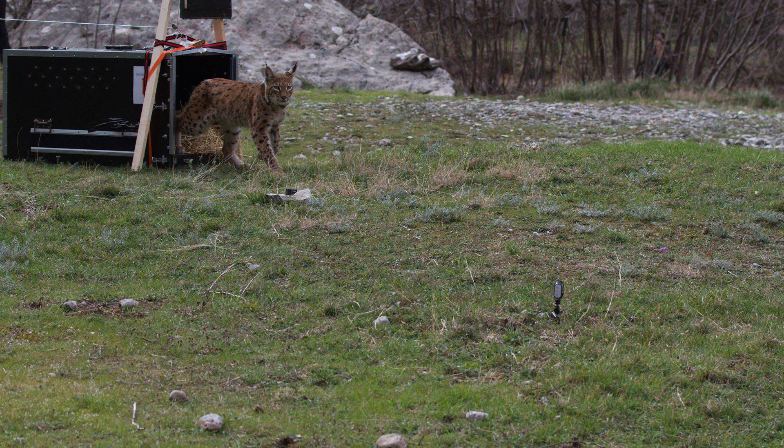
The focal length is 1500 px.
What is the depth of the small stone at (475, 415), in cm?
792.2
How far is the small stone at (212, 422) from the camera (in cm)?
753.9
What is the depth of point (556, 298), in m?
9.92
